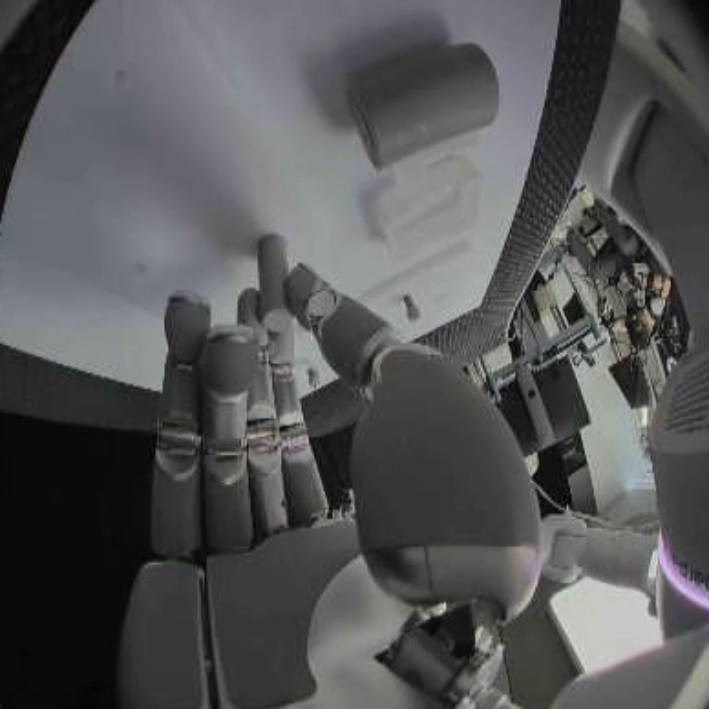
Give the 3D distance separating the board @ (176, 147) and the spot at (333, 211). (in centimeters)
About 9.0 cm.
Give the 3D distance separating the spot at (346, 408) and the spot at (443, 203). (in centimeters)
About 47.5 cm.
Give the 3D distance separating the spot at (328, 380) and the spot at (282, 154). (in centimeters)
About 29.2 cm.
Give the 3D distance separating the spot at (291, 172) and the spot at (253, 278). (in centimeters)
About 6.1 cm.
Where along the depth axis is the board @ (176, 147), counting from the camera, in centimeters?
It's roughly 6.8 cm from the lens.
